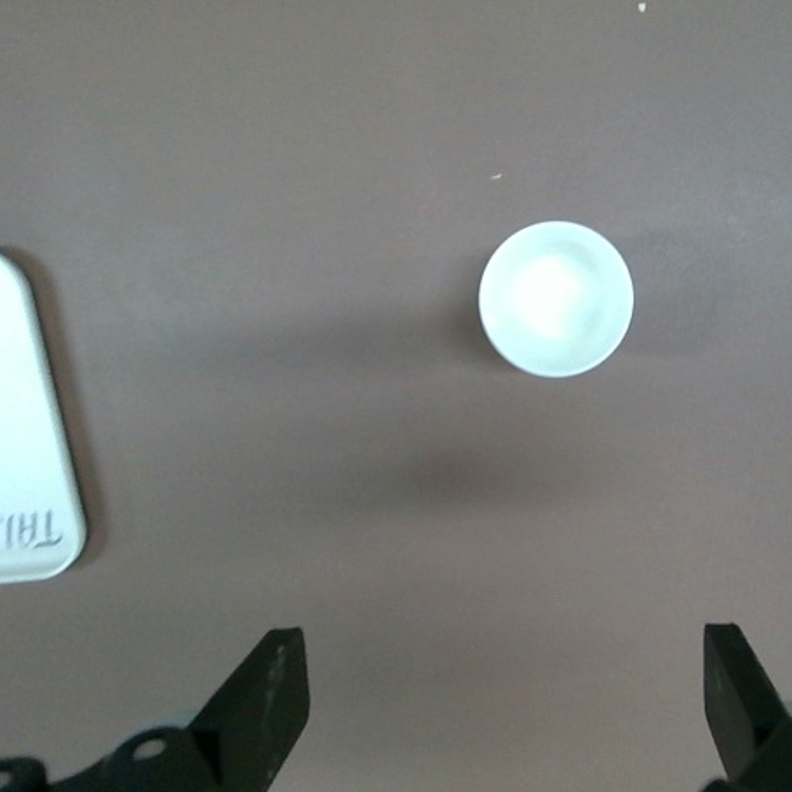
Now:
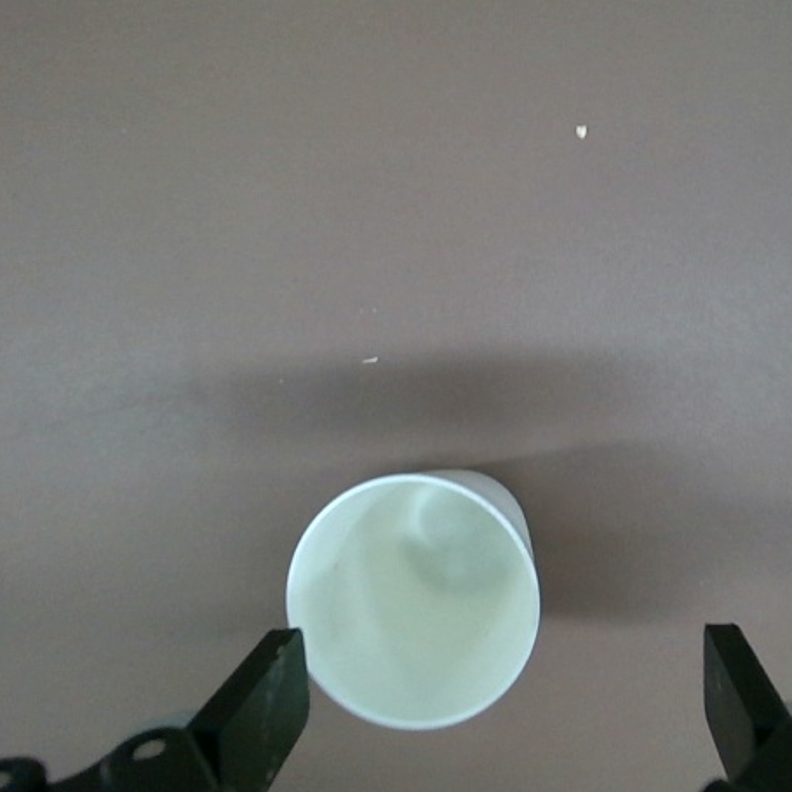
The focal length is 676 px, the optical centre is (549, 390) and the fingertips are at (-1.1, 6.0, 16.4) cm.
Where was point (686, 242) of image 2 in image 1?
[714, 87]
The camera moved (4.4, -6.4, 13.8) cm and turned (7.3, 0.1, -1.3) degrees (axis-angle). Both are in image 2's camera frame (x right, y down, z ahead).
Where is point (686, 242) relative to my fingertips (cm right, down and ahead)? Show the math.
Match in image 1: (714, 87)
Lens distortion: too large to triangulate
Estimated depth: about 27.1 cm
Right of the camera = (x - centre x) * depth / focal length = (686 - 549) * 27.1 / 676 = 5.5 cm
Down from the camera = (y - centre y) * depth / focal length = (242 - 390) * 27.1 / 676 = -5.9 cm
Offset = (right, down, depth) - fingertips = (5.5, -5.9, 27.1) - (-1.1, 6.0, 16.4) = (6.6, -11.9, 10.7) cm
Would the fingertips close on that exact spot? no
